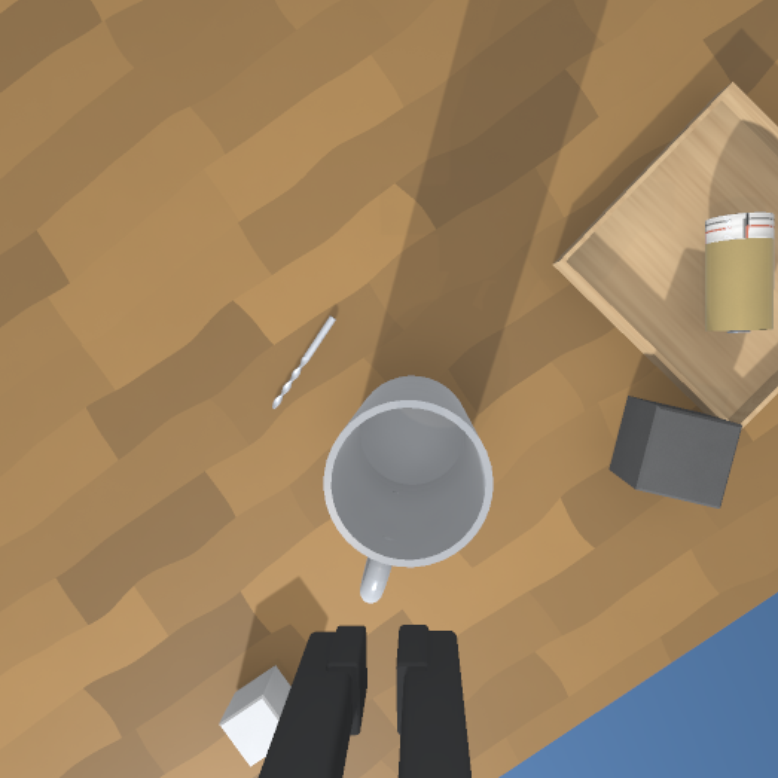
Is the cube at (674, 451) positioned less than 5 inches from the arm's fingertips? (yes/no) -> no
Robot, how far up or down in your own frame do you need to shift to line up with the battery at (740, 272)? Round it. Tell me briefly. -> Offset is 4 inches up.
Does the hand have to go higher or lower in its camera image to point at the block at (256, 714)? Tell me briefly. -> Down, in its own frame.
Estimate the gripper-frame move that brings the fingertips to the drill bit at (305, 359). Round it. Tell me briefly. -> That's 2 inches to the left, 2 inches up and 8 inches forward.
